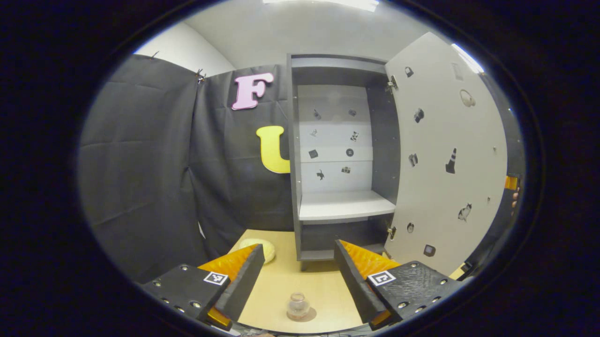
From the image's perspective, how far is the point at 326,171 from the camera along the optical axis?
2.410 feet

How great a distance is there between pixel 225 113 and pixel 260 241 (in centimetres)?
93.3

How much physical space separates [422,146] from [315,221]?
0.635 metres

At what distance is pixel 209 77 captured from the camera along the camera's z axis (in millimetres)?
867

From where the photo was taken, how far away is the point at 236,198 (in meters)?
0.887

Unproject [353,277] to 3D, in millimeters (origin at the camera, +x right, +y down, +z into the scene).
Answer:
(38, 84, 73)

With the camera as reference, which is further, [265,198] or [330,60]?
[265,198]

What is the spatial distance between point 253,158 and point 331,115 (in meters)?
0.521

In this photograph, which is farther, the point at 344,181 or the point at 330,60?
the point at 344,181

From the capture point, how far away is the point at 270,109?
0.886 metres

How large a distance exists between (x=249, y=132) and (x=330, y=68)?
0.642 meters

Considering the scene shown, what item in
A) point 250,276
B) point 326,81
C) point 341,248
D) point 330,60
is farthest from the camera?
point 326,81

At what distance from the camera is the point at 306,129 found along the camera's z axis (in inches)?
28.36

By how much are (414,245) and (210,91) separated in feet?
5.091

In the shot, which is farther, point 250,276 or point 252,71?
point 252,71

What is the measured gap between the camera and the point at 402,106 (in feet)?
1.172

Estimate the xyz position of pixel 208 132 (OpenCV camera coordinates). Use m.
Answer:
(-0.617, -0.303, 0.856)

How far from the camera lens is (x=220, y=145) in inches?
34.22

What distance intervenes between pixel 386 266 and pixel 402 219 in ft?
1.430

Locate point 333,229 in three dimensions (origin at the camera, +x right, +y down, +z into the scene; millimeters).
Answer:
(174, 333, 685)

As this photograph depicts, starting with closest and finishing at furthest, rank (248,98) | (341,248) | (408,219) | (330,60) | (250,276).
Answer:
(250,276)
(341,248)
(408,219)
(330,60)
(248,98)

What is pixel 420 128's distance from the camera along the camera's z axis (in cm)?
30.0

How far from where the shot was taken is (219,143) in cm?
86.9
